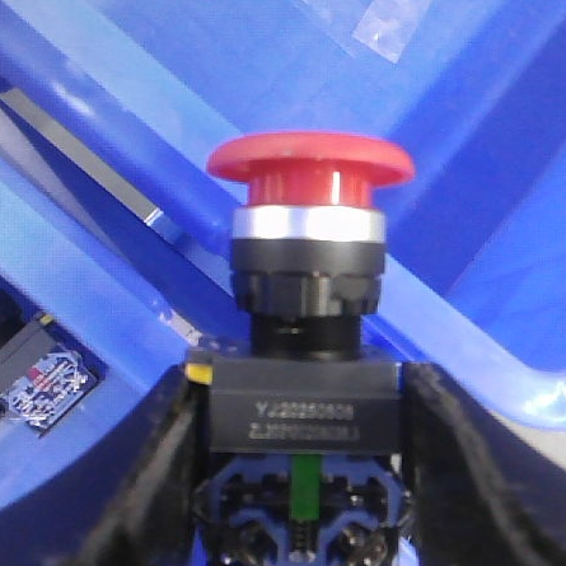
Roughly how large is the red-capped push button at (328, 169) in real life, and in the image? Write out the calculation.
True span ≈ 3.5 cm
Opposite edges: (207, 167), (413, 171)
Span in pixels = sqrt((413 - 207)^2 + (171 - 167)^2) = 206 px
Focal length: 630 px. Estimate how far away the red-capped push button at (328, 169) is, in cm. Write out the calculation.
Depth = focal length * true span / span in pixels = 630 * 3.5 / 206 = 10.7 cm
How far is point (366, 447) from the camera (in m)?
0.098
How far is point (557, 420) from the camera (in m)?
0.166
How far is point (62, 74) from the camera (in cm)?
17.6
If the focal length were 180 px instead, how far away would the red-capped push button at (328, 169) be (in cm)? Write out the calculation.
Depth = focal length * true span / span in pixels = 180 * 3.5 / 206 = 3.1 cm
